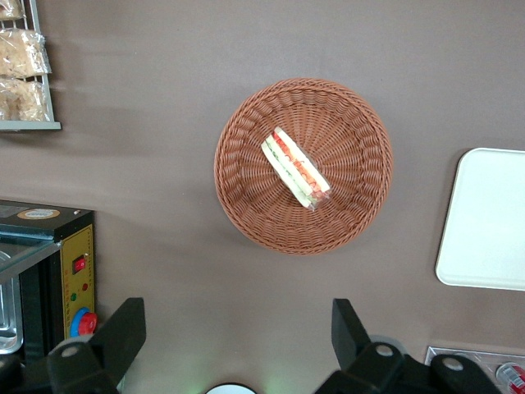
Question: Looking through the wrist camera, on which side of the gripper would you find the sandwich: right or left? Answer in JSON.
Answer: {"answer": "right"}

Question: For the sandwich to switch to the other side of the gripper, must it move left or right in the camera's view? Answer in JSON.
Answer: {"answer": "left"}

